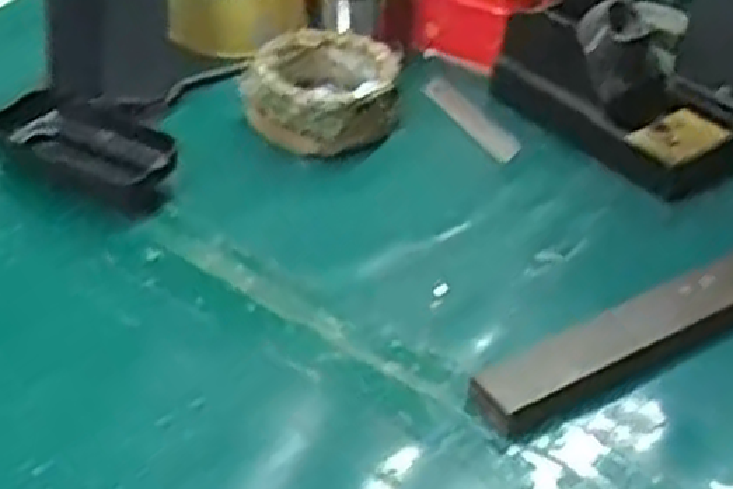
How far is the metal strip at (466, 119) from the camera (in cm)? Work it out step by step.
Edges: (427, 83), (515, 156)
True size ~ 7.2 cm
Size in pixels = sqrt((515 - 427)**2 + (156 - 83)**2) = 114 px
Focal length ~ 1090 px
Distance from the camera = focal length * true size / size in pixels = 1090 * 7.2 / 114 = 68.8 cm
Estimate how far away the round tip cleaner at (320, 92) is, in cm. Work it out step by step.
Edges: (240, 92), (399, 92)
True size ~ 9.8 cm
Size in pixels = 399 - 240 = 159 px
Distance from the camera = focal length * true size / size in pixels = 1090 * 9.8 / 159 = 67.2 cm
